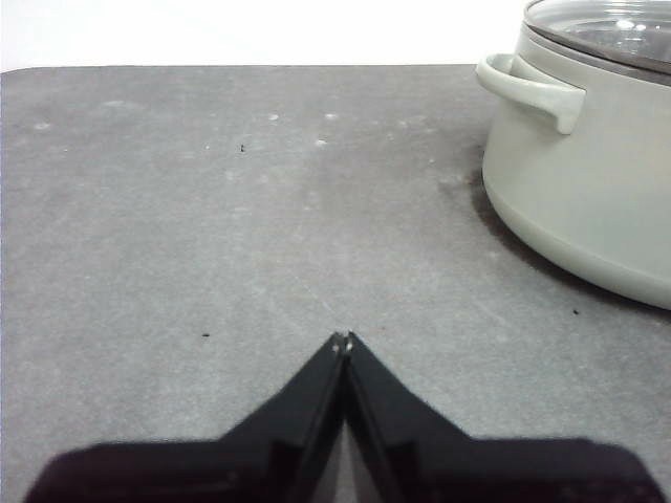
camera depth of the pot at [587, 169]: 264 millimeters
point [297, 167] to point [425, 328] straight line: 220 millimeters
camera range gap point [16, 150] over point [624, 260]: 182 millimeters
